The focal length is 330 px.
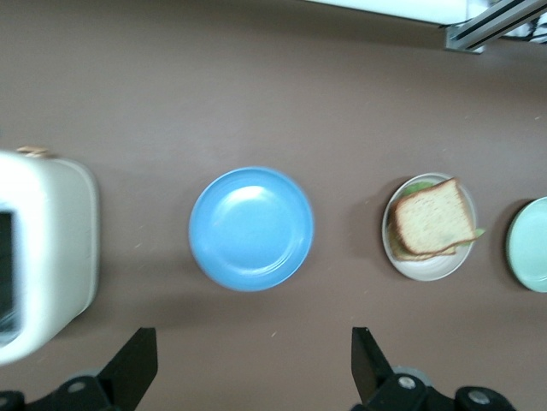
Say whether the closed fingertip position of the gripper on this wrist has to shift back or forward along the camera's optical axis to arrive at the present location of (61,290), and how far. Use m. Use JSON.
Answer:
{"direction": "forward", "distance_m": 0.207}

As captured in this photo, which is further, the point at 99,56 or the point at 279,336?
the point at 279,336

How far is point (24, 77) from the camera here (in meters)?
0.47

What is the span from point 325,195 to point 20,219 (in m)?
0.43

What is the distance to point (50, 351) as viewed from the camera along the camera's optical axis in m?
0.49

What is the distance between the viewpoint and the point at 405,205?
21.84 inches

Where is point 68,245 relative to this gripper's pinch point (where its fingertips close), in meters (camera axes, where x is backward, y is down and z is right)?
(-0.225, -0.020, -0.236)

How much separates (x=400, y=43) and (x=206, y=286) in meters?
0.55

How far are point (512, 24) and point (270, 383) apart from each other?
71.7 cm

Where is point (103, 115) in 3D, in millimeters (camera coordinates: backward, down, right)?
(-495, -141, -260)

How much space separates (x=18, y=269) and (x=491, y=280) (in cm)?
78.8

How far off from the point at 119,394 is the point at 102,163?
0.46m

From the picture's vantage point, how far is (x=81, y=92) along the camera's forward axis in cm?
48.6

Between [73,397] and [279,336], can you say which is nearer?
[73,397]

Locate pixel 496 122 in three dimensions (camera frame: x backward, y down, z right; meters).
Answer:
(-0.658, -0.173, 0.441)

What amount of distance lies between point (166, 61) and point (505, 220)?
710 mm

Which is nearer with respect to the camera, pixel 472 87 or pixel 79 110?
pixel 79 110

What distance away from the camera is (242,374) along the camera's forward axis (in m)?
0.56

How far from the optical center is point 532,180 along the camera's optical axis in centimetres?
68.6

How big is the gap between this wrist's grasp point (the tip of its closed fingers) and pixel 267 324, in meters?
0.43

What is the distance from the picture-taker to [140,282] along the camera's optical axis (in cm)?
51.8

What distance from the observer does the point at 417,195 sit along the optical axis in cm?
55.8

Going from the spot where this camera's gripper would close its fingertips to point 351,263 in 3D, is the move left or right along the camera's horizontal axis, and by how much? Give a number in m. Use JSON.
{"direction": "right", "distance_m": 0.147}

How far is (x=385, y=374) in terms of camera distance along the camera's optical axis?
113mm

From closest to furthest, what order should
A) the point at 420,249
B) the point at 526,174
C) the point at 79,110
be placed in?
the point at 79,110 → the point at 420,249 → the point at 526,174

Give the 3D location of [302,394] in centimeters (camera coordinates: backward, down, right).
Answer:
(-59.0, 33.1, 4.6)

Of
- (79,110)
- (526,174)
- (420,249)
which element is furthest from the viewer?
(526,174)
